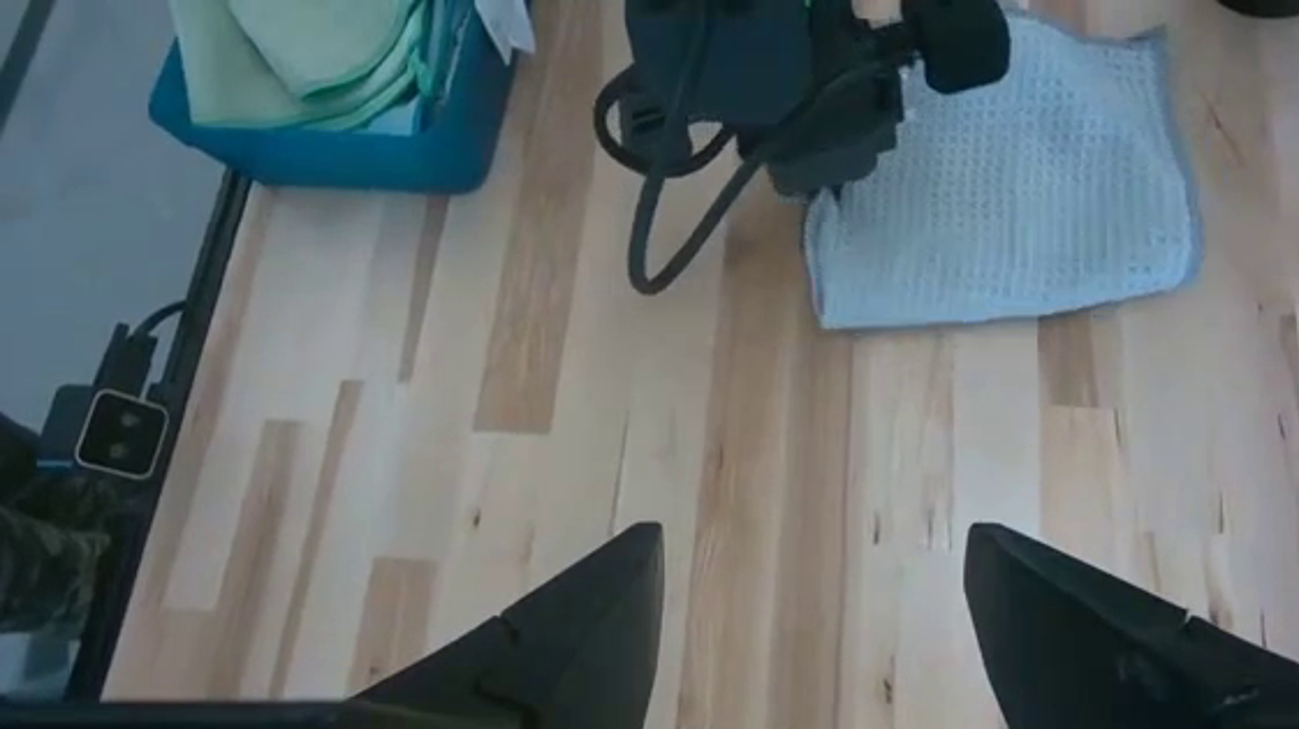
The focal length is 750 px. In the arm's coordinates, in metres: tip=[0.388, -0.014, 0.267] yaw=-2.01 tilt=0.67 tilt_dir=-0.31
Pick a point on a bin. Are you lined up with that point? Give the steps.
Bin: at (325, 142)
Spot straight below the gripper: (819, 627)
Gap right in the picture ~ -0.272 m
Gap up in the picture ~ 0.262 m
Picture right, in the arm's axes = (cos(yaw), sin(yaw)) = (cos(-2.01), sin(-2.01)) = (-0.425, -0.905)
Picture up, in the arm's axes = (-sin(yaw), cos(yaw)) = (0.905, -0.425)
Move = gap right * picture right + gap up * picture up = -0.272 * (-0.425, -0.905) + 0.262 * (0.905, -0.425) = (0.353, 0.135) m
Goal = tip + move = (0.388, -0.014) + (0.353, 0.135) = (0.741, 0.121) m
Distance to move = sqrt(0.353**2 + 0.135**2) = 0.378 m
Lined up (within 0.02 m)? 0.378 >= 0.02, so no
